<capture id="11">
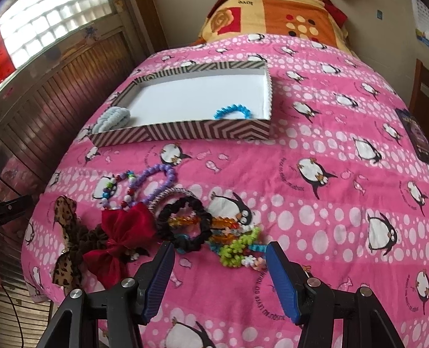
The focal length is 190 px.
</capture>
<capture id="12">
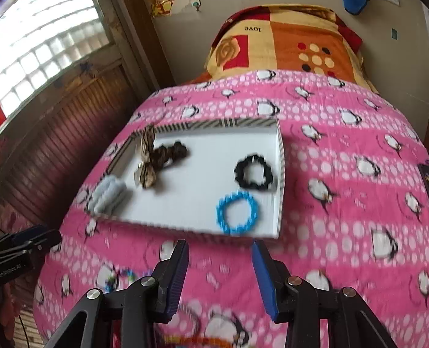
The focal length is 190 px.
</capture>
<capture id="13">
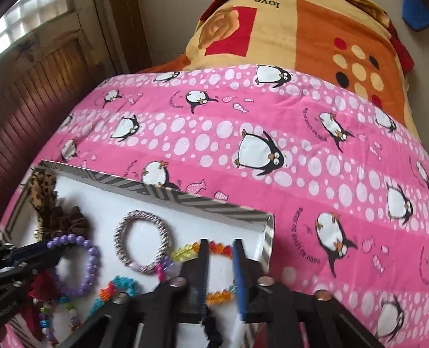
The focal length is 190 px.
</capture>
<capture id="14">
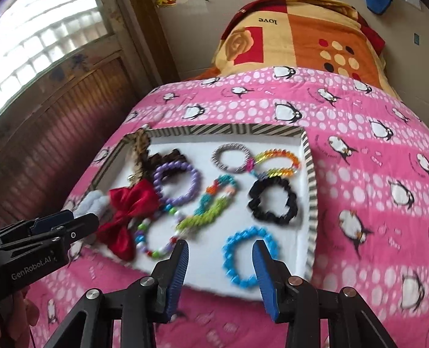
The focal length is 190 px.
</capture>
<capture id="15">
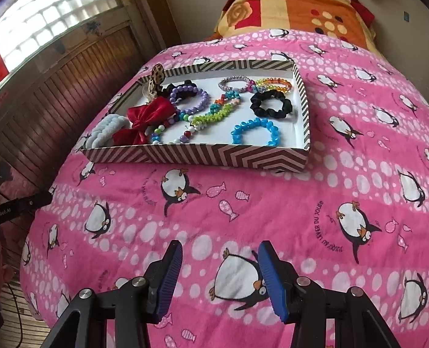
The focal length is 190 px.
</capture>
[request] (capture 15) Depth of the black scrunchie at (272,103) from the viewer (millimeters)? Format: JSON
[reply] {"estimate_mm": 254}
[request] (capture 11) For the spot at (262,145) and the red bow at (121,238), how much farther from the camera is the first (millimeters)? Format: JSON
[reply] {"estimate_mm": 65}
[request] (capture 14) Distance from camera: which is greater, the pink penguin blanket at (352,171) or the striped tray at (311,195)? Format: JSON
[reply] {"estimate": "pink penguin blanket"}
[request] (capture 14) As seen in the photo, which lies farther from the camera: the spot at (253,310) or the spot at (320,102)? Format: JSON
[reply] {"estimate": "spot at (320,102)"}
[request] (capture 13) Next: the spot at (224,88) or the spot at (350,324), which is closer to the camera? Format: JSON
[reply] {"estimate": "spot at (350,324)"}
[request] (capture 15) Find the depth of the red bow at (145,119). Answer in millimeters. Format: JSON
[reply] {"estimate_mm": 264}
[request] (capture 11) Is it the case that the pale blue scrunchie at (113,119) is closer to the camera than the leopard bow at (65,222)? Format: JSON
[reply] {"estimate": false}
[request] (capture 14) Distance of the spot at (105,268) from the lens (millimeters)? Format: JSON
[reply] {"estimate_mm": 200}
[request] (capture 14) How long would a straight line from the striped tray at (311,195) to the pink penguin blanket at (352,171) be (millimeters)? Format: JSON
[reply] {"estimate_mm": 110}
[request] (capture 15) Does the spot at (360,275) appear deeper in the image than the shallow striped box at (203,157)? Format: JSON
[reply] {"estimate": false}
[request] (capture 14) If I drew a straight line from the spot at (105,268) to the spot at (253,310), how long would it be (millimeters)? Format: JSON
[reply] {"estimate_mm": 196}
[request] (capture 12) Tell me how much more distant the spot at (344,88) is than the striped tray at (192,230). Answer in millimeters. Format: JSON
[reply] {"estimate_mm": 164}
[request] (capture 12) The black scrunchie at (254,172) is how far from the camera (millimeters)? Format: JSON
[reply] {"estimate_mm": 288}
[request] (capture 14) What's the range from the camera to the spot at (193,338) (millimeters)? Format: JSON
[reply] {"estimate_mm": 130}
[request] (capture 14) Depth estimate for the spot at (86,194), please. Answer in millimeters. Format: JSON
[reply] {"estimate_mm": 259}
